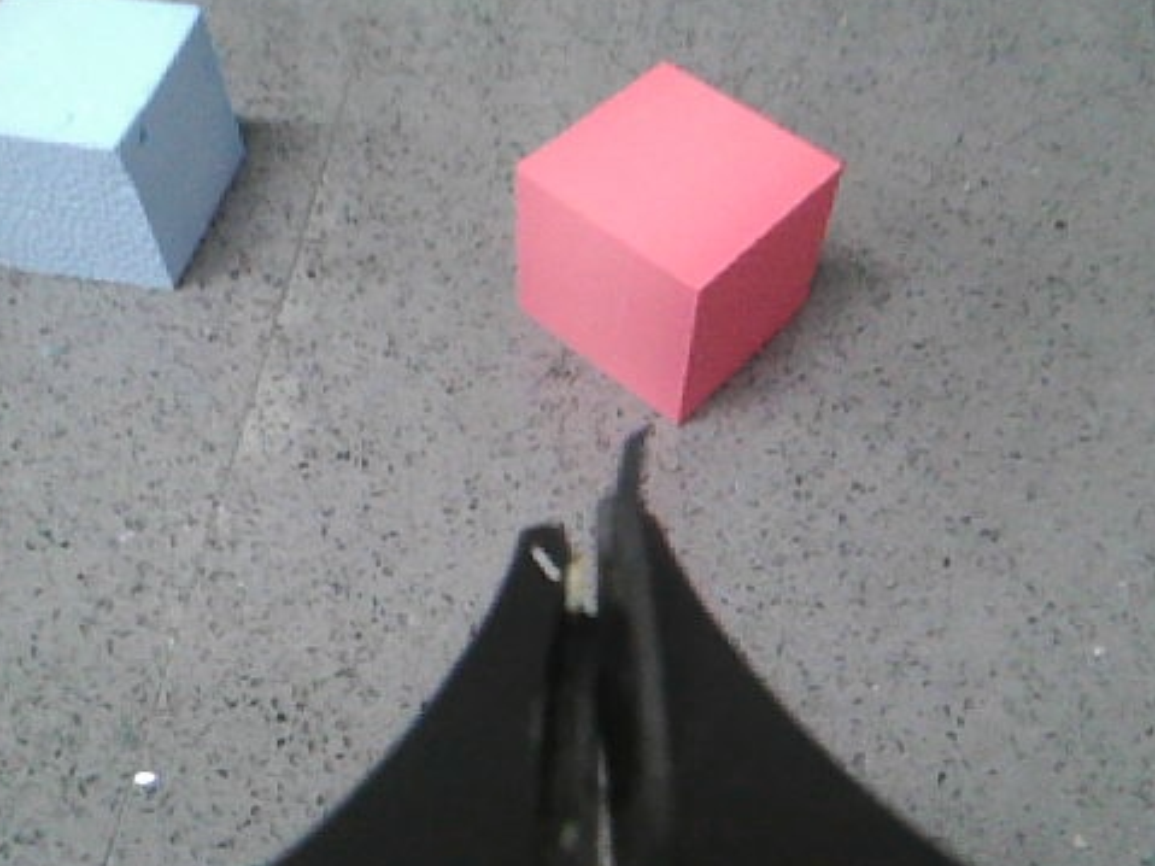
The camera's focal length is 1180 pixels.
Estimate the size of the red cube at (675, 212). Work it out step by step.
True span ≈ 8.2 cm
Opposite edges: (576, 350), (750, 110)
Span in pixels = sqrt((750 - 576)^2 + (350 - 110)^2) = 296 px
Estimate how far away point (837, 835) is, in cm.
6.5
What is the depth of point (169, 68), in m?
0.33
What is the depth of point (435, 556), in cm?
29.9
